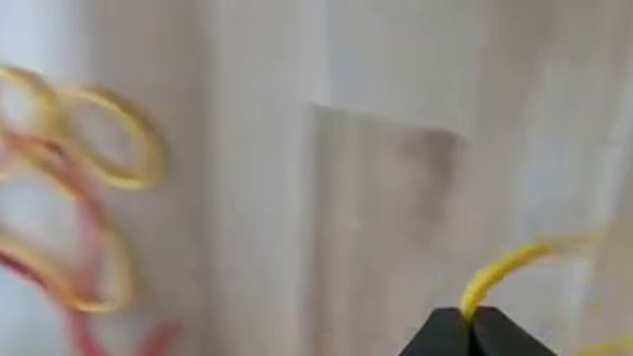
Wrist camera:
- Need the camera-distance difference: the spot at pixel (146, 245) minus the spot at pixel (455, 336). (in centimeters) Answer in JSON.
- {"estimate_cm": 15.3}
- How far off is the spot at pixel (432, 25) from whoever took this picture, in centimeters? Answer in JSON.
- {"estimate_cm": 17.3}
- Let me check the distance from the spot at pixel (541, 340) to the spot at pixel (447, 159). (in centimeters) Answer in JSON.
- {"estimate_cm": 6.7}
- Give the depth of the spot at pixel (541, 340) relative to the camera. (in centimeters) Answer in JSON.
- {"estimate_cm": 20.0}
